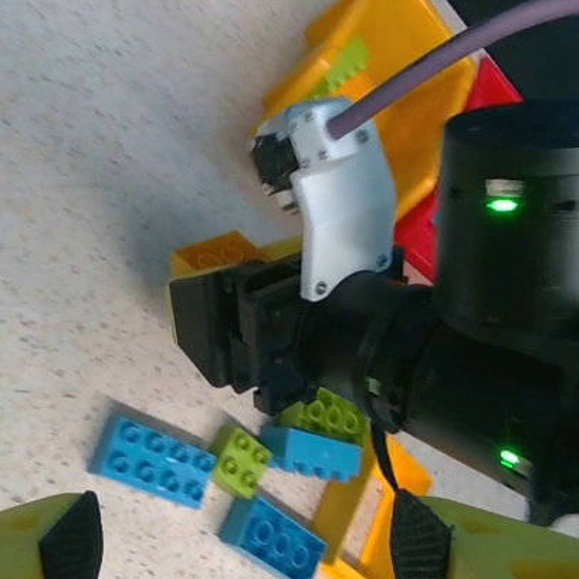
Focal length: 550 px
- Packing a shelf left to right in the order shown in the photo, does the blue brick at (136,456) go in before or after the blue lego at (273,539)?
= before
- Would moving the blue brick at (136,456) leftward in the camera view bring it horizontally closer to the green brick at (244,459)?
= no
- Would turning the camera right swing it away from or toward the yellow bin at (383,14)?
= toward
